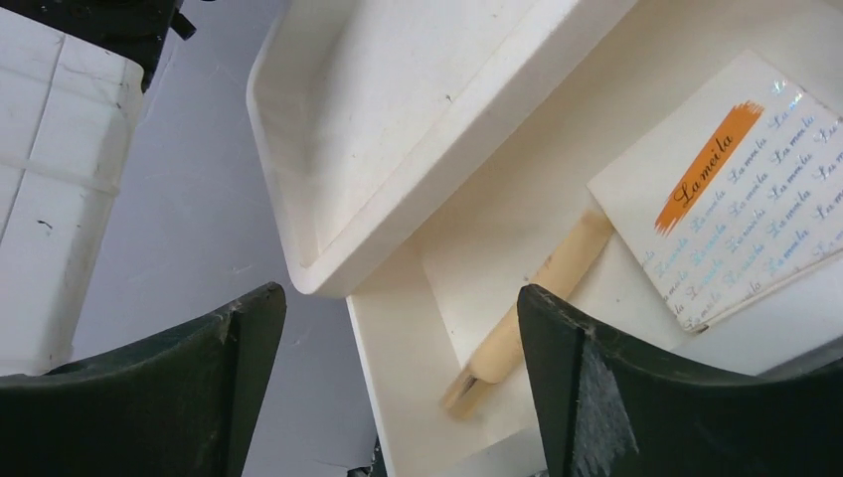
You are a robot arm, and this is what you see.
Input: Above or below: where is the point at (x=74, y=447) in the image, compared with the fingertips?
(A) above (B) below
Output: B
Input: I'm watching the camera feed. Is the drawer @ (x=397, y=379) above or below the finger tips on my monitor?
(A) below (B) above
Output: A
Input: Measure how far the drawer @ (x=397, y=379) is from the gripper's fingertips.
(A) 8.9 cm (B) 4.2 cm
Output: A
